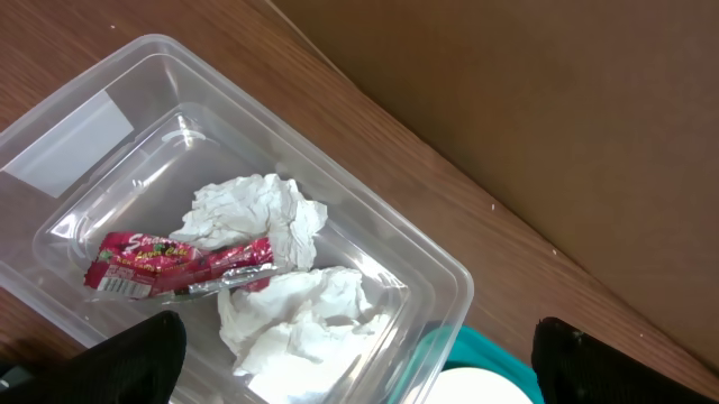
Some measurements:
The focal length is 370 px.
Seen from the camera, pixel (20, 138) lies at a depth of 0.230 meters.
Pixel (229, 127) is at a depth of 0.336 meters.
The distance from pixel (244, 312) to pixel (121, 296) is 0.092 meters.
In camera coordinates, pixel (214, 274) has a depth of 0.285 meters.
Pixel (20, 138) and pixel (229, 127) are 0.146 meters apart.
